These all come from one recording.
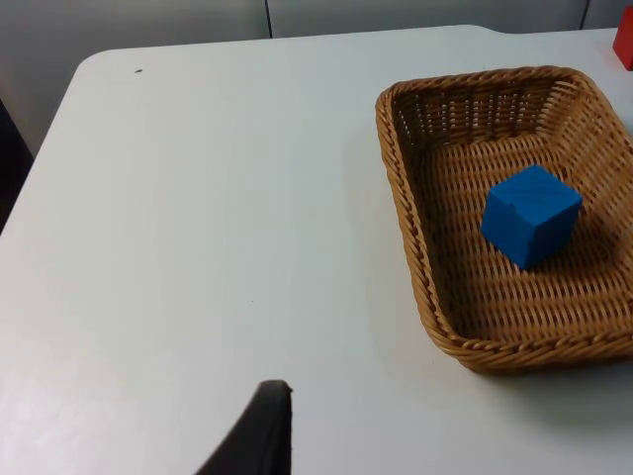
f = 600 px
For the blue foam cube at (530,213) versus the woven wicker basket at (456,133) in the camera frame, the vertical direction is down.
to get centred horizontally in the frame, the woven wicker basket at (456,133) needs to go left.
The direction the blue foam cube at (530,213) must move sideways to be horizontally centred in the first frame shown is left.
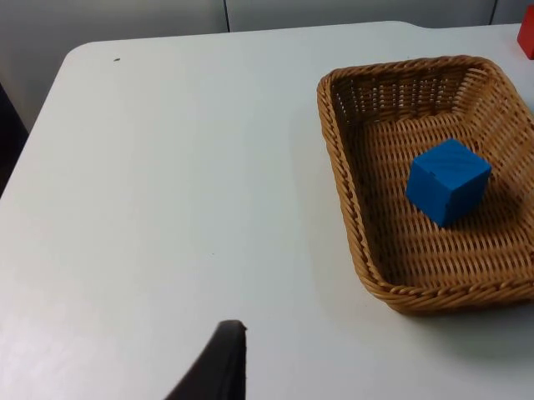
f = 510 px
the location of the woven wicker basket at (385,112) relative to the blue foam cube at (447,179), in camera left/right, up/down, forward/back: 2.4cm to the left, 8.5cm up and 13.9cm forward
